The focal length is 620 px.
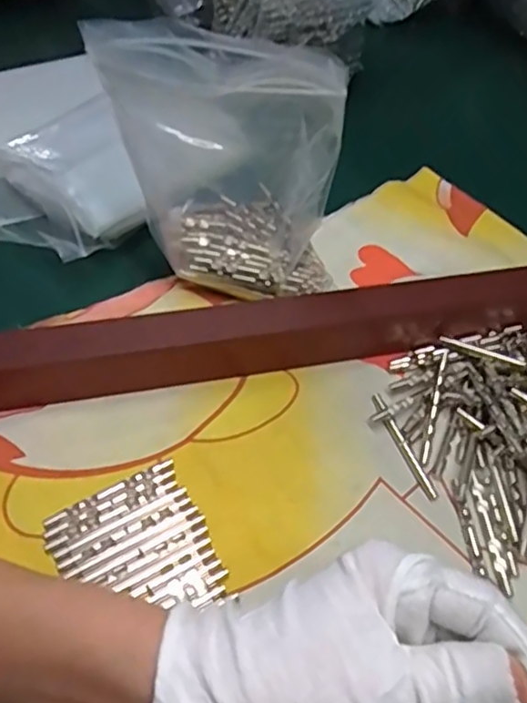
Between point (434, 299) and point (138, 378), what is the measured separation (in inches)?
7.16

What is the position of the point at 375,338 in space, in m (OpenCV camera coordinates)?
(0.068, -0.008, 0.378)

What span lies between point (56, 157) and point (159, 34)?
14.7 cm

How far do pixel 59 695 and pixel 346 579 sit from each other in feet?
0.360

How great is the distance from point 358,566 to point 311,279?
222mm

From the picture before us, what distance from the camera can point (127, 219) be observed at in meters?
0.422

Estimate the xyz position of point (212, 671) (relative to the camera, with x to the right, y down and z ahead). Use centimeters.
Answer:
(-1.6, 10.1, 19.8)

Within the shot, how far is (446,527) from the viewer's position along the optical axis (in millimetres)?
317

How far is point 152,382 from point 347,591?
0.629 feet

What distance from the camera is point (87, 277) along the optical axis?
459 mm

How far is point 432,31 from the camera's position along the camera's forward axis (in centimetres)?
66.7

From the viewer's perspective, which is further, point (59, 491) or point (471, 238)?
point (471, 238)

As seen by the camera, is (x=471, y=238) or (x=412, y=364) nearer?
(x=412, y=364)

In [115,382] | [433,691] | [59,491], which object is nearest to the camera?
[433,691]

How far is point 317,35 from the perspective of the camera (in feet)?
1.633

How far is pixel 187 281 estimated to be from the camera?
1.366 feet

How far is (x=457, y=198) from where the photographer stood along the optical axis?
47.4 cm

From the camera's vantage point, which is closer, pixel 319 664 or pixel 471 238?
pixel 319 664

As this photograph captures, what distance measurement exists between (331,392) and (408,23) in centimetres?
48.2

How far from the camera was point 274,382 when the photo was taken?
0.369 metres

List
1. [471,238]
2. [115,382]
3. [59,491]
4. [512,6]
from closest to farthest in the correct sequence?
1. [59,491]
2. [115,382]
3. [471,238]
4. [512,6]

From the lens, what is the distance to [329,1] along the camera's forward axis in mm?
502

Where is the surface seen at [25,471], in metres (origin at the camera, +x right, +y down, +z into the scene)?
(-0.123, 0.062, 0.326)
